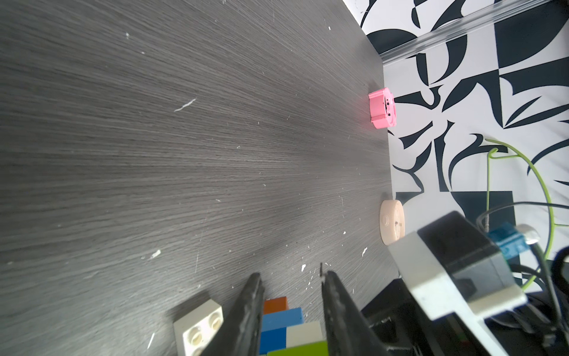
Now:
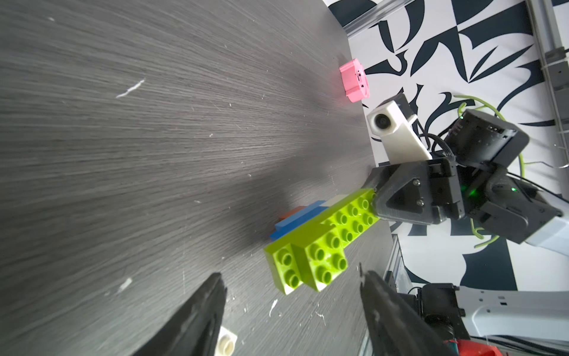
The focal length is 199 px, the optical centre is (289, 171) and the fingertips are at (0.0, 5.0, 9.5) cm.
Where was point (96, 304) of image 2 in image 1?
[135, 263]
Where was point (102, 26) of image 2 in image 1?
[173, 57]
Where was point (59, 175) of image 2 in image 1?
[128, 165]
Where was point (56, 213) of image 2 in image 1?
[122, 192]
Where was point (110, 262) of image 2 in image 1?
[149, 234]
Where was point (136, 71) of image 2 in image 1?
[191, 91]
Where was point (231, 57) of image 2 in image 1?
[266, 82]
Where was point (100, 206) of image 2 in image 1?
[150, 192]
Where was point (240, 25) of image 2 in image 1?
[278, 54]
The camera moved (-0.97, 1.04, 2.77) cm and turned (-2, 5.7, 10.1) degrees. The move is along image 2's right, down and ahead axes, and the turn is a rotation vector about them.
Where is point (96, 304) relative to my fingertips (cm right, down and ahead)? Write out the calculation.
Same point in image 1: (135, 263)
Lens distortion: small, but non-square pixels can throw off triangulation
Estimated depth ≈ 10.4 cm
Right of the camera ≈ -10.1 cm
Down from the camera ≈ 6.5 cm
From the fingertips = (right, down, depth) - fingertips = (-10.1, 6.5, 10.4) - (0.0, 5.0, 9.5) = (-10.1, 1.5, 0.9) cm
Is that point where the fingertips would close? no
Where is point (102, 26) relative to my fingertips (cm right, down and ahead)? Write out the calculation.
Same point in image 1: (173, 57)
Lens distortion: small
Without the rotation = (173, 57) rotated by (2, -5.7, -10.1) degrees = (121, 65)
Shift in y = 65 - 26 = 39 px
Pixels from centre = 65 - 171 = -106 px
Depth = (focal length * move down - pixels from centre * move ahead) / shift = (199 * 1.04 - (-106) * 2.77) / 39 = (206.96 - (-293.62)) / 39 = 500.58 / 39 = 12.8 cm
Right of the camera ≈ -12.1 cm
Down from the camera ≈ -8.7 cm
From the fingertips = (right, down, depth) - fingertips = (-12.1, -8.7, 12.8) - (0.0, 5.0, 9.5) = (-12.1, -13.7, 3.3) cm
Is that point where the fingertips would close? no
